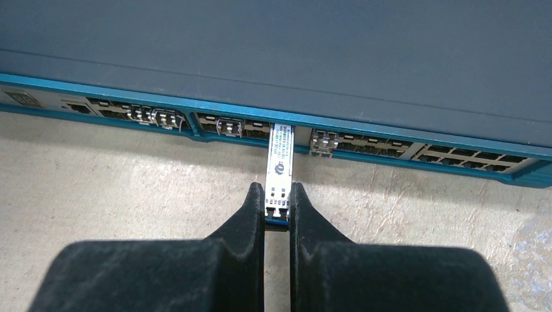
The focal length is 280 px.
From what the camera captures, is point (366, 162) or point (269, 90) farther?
point (366, 162)

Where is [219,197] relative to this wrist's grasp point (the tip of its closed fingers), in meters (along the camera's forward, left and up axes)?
(0.026, 0.037, 0.003)

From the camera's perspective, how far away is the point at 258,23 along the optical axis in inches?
6.99

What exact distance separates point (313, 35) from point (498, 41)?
12.0 centimetres

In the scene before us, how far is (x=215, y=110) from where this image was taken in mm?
151

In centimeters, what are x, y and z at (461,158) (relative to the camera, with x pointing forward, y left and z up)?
(16.8, -10.8, 0.1)

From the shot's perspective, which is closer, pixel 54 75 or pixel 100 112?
pixel 54 75

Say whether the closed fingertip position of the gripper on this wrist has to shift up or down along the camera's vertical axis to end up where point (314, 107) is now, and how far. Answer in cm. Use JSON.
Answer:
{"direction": "up", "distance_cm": 5.5}

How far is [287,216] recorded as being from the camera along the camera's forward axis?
5.30 inches

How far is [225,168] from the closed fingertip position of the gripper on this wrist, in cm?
5.2

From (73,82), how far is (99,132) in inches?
1.66

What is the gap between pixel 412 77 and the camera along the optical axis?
0.17 meters

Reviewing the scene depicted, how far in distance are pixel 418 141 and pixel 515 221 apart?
9.1 cm

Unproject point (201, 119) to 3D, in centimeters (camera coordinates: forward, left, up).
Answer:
(16.5, 4.7, 2.4)

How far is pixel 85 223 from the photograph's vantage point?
16.4cm

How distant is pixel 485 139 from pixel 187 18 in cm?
18.9

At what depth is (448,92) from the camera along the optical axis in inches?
6.38

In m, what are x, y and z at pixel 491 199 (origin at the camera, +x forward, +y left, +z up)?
(0.181, -0.136, -0.026)

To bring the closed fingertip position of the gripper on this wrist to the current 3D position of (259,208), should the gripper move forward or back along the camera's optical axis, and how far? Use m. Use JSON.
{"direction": "back", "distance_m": 0.039}

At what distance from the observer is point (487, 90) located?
6.45 inches

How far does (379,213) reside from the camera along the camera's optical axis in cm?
17.4

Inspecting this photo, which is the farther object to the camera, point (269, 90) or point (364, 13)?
point (364, 13)

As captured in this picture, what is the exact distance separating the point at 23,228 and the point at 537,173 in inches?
11.97

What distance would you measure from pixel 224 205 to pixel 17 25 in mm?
166

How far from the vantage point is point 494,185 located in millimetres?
185
